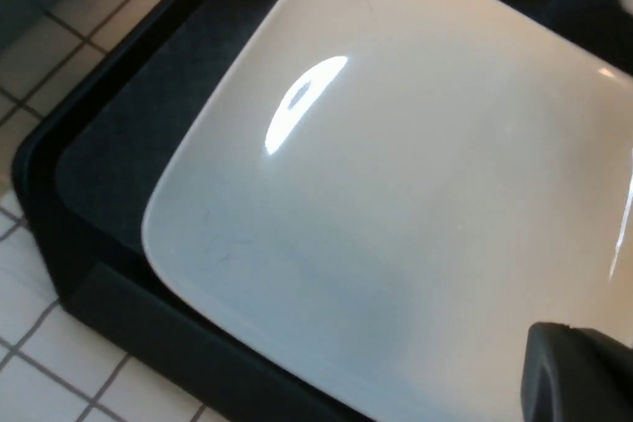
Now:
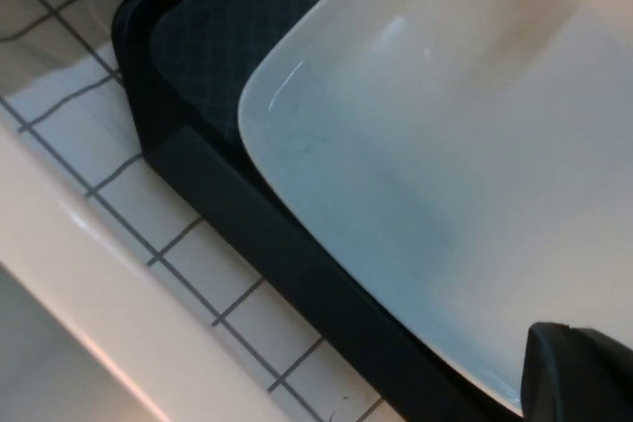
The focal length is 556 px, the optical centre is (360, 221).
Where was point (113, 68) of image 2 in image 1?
[19, 215]
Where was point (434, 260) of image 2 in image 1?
[387, 343]
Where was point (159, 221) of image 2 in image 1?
[88, 367]
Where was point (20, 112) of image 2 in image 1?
out of view
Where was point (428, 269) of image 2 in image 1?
[383, 354]
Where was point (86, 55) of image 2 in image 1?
out of view
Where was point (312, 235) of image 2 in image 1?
[249, 350]
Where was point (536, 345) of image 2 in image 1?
on the gripper
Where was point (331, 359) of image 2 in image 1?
out of view
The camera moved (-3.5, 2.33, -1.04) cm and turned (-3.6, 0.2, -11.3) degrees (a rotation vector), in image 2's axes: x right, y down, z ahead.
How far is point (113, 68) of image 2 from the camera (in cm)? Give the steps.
Match in image 1: (19, 215)
Lens distortion: small
Corrected for the turn = (19, 215) rotated by (3.6, -0.2, 11.3) degrees = (25, 113)
Disparity in x = 25 − 113 = -88 px
Pixels from centre = 25 − 360 = -335 px
Depth = (focal length × move right − pixels from centre × move ahead) / disparity = (556 × (-3.5) − (-335) × (-1.04)) / (-88) = (-1946 − 348.4) / (-88) = -2294.4 / (-88) = 26.1 cm
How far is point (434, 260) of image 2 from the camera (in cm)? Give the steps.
Match in image 1: (387, 343)
Lens distortion: small
Corrected for the turn = (387, 343) rotated by (3.6, -0.2, 11.3) degrees = (364, 310)
Disparity in x = 364 − 434 = -70 px
Pixels from centre = 364 − 360 = 4 px
Depth = (focal length × move right − pixels from centre × move ahead) / disparity = (556 × (-3.5) − 4 × (-1.04)) / (-70) = (-1946 − (-4.16)) / (-70) = -1941.84 / (-70) = 27.7 cm
